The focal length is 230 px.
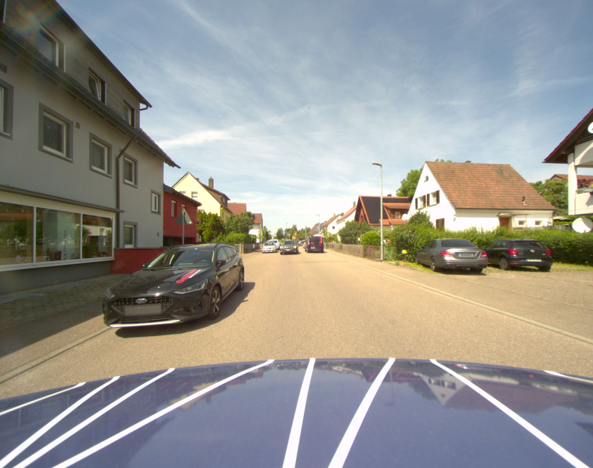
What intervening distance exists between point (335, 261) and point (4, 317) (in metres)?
14.9

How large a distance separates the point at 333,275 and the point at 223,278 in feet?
20.3

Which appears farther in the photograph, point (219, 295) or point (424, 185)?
point (424, 185)

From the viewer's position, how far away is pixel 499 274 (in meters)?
9.41

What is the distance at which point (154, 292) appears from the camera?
13.9 ft

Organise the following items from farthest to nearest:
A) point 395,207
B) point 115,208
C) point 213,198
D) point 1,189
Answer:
point 395,207, point 213,198, point 115,208, point 1,189

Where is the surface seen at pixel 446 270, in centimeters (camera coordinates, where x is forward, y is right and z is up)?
(875, 592, -145)

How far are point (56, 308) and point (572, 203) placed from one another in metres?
22.3

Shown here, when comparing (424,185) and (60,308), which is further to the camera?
(424,185)

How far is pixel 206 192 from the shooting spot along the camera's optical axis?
3338cm

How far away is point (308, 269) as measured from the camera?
12.8 meters

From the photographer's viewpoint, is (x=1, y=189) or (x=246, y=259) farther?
(x=246, y=259)

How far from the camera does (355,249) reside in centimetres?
2086

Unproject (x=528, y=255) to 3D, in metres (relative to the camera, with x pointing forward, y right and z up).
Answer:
(9.23, 9.85, -0.93)

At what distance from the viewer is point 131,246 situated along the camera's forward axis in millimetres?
12532

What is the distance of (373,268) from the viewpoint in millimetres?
12466

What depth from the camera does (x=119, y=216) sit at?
1145 centimetres

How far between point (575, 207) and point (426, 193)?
1157 cm

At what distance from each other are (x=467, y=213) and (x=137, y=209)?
23.3 m

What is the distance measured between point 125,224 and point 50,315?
23.1ft

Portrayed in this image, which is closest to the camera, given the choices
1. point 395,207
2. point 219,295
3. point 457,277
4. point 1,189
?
point 219,295

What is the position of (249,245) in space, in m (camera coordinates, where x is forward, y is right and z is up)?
(31.14, -6.02, -1.52)

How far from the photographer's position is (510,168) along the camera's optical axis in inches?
891
